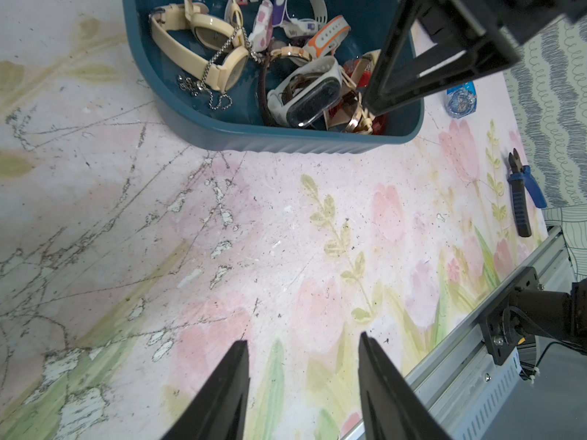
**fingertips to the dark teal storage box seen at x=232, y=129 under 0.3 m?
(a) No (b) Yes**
(b)

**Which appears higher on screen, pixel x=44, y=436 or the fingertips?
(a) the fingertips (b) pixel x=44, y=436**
(a)

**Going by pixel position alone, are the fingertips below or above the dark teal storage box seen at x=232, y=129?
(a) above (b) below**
(b)

